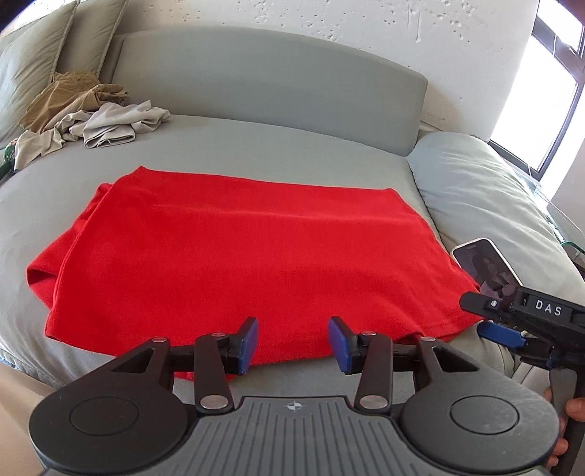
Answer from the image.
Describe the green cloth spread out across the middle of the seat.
The cloth spread across the middle of the seat is red, not green.

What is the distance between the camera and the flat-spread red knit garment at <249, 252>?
about 0.230 m

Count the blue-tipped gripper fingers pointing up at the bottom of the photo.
Two blue-tipped fingers

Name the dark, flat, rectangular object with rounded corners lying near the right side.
It looks like a smartphone.

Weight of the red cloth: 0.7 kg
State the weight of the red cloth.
The red cloth weighs 0.7 kg.

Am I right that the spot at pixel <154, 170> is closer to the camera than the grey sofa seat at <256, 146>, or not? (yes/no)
yes

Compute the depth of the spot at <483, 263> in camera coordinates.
about 0.316 m

